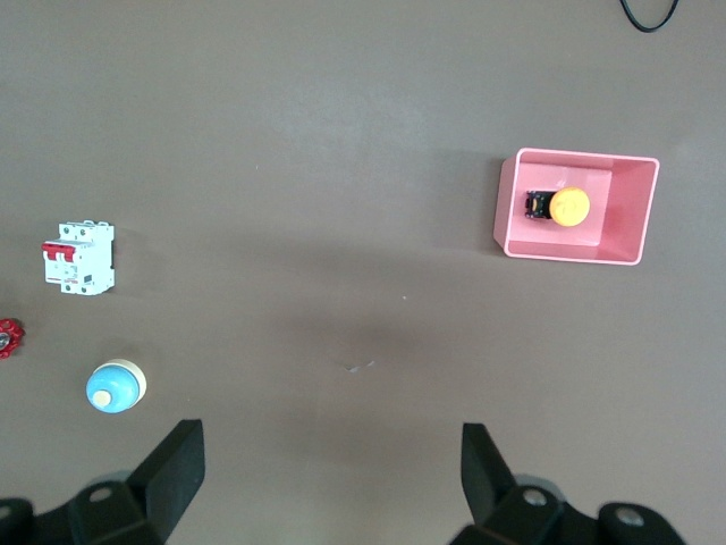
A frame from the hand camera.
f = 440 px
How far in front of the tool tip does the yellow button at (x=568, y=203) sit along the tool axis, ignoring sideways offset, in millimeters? 277 mm
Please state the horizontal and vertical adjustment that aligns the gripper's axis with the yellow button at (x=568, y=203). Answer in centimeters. 21.3 cm to the right, 9.7 cm up
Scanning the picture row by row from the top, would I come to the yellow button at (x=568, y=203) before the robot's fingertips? yes
